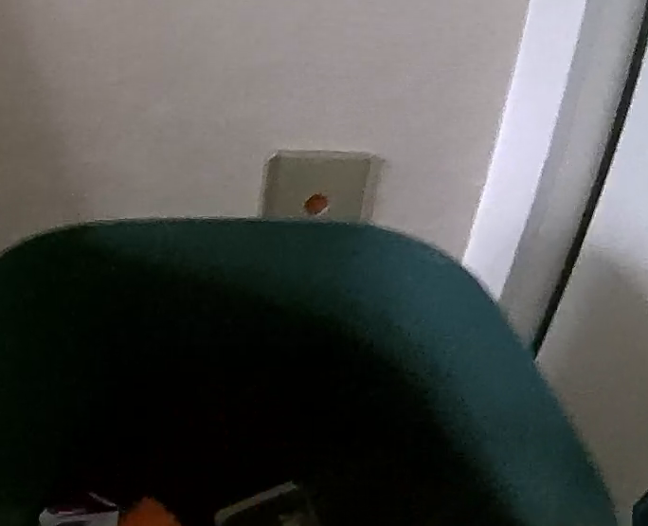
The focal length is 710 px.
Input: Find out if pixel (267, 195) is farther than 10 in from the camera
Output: yes
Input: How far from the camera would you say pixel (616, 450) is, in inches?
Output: Pixel (616, 450) sits about 20 in away.
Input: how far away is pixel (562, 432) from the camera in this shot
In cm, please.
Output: That's 25 cm.
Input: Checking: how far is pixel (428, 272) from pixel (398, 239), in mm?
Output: I'd say 21 mm.
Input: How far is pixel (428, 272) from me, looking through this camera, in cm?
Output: I'd estimate 33 cm.
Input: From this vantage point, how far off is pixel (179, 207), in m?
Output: Close to 0.51 m.
